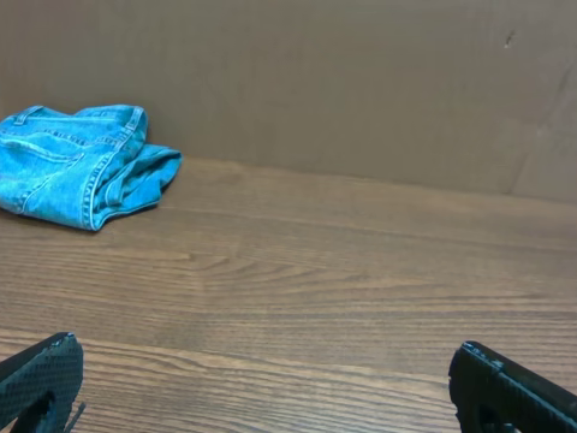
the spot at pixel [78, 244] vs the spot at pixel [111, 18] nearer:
The spot at pixel [78, 244].
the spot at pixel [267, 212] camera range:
19.4 in.
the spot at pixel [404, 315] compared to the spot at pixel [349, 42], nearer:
The spot at pixel [404, 315].
